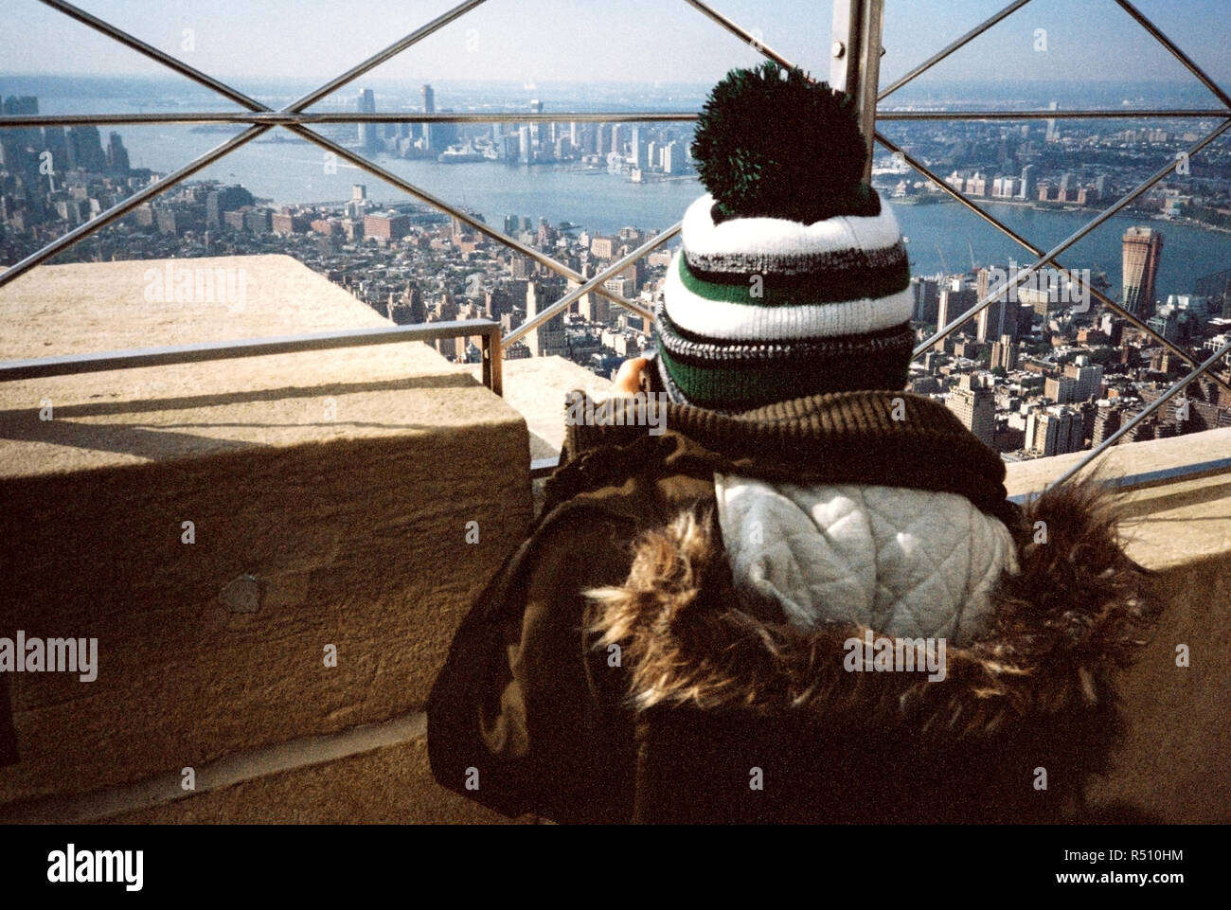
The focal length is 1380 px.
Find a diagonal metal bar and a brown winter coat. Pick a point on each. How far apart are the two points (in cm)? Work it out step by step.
Diagonal metal bar: pixel (459, 214), depth ≈ 148.3 cm
Brown winter coat: pixel (768, 692), depth ≈ 96.0 cm
Offset in the image plane ≈ 50.4 cm
Depth offset = 148.3 - 96.0 = 52.3 cm
Total distance = √(offset in the image plane² + depth offset²) = √(50.4² + 52.3²) = 72.6 cm
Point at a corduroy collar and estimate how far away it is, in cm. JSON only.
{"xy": [798, 442], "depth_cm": 98.2}
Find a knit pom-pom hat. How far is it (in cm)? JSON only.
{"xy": [783, 255], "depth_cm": 99.8}
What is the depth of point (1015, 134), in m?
1.81
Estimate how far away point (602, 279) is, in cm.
160.4
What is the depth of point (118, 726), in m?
1.18
